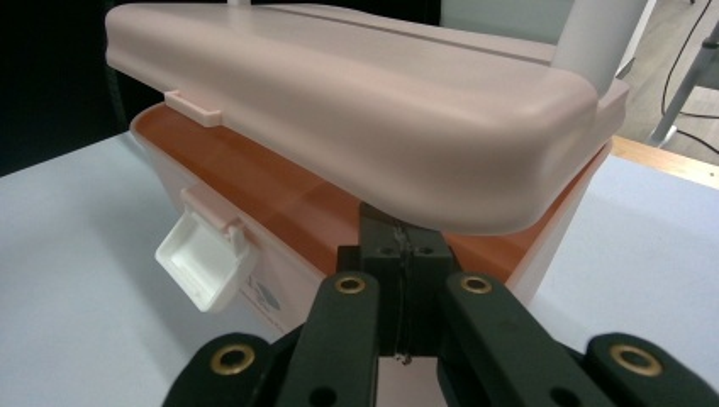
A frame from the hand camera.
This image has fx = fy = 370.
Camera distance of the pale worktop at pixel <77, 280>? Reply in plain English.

The pale worktop at pixel <77, 280> sits 28.5 centimetres from the camera.

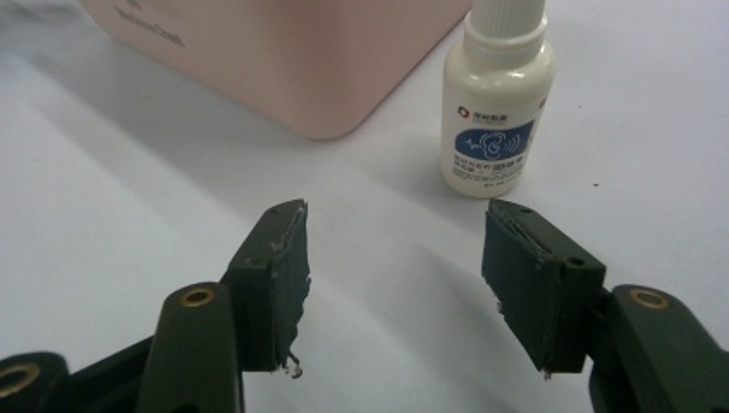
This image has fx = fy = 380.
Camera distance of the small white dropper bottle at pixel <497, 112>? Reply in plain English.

The small white dropper bottle at pixel <497, 112> sits 10.3 centimetres from the camera.

